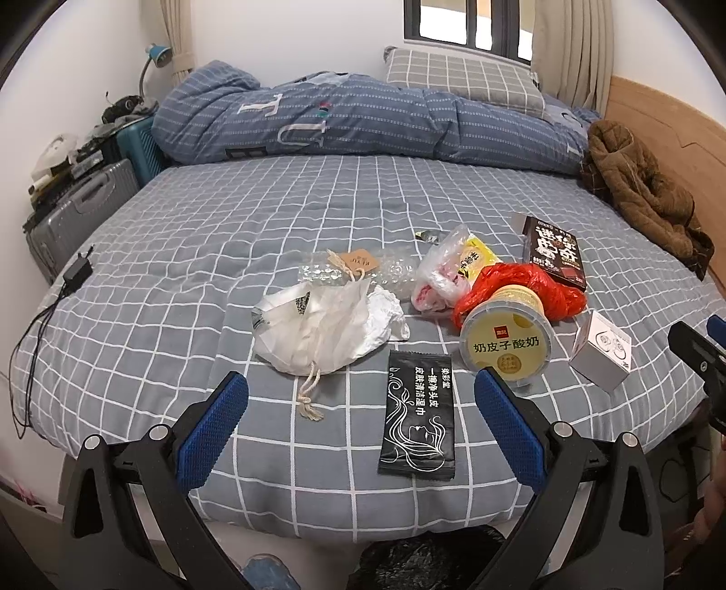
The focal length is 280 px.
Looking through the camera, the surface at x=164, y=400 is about 220 mm away.
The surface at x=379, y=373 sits 250 mm from the camera.
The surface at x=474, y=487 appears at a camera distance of 173 mm.
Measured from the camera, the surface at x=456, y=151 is 730 mm away.
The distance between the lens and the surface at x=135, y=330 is 268 mm.
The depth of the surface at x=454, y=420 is 211 mm.
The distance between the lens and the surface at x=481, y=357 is 233 mm.
